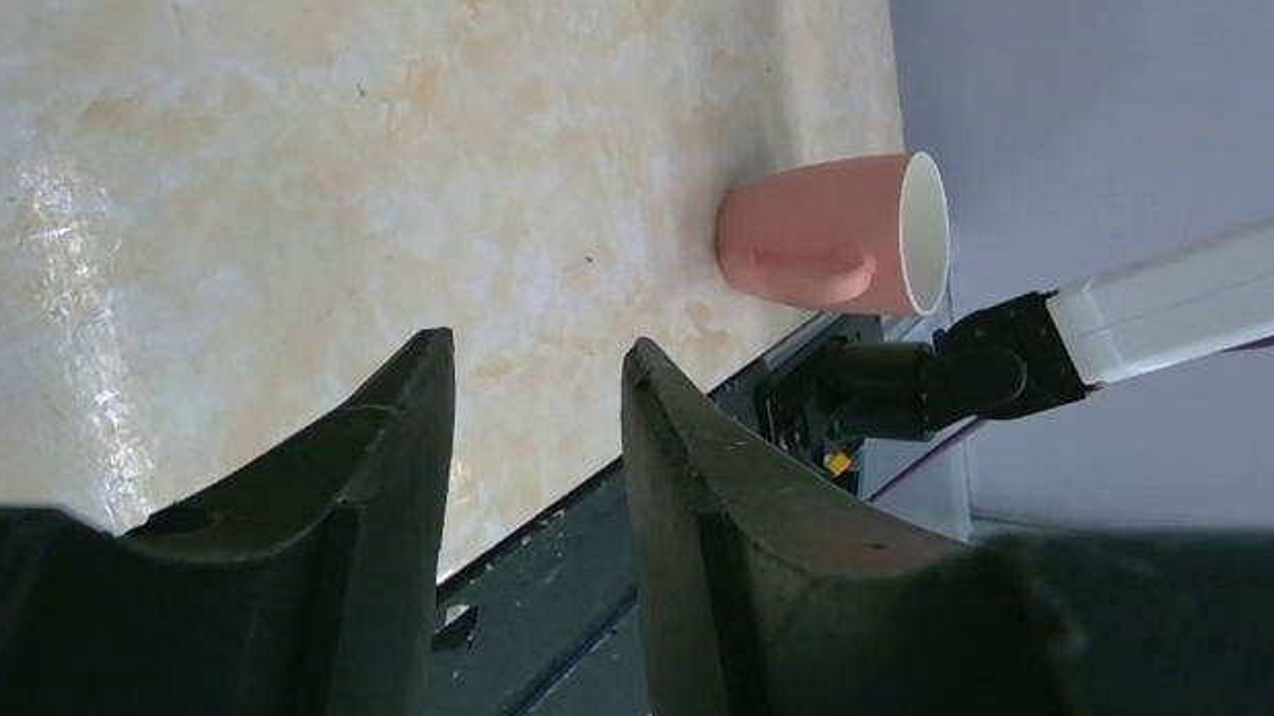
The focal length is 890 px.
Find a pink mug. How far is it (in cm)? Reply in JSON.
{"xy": [820, 245], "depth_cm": 43.3}
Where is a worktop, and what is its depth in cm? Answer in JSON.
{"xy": [56, 58], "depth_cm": 22.3}
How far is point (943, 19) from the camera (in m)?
0.778
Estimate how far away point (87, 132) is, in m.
0.229
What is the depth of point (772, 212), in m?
0.458
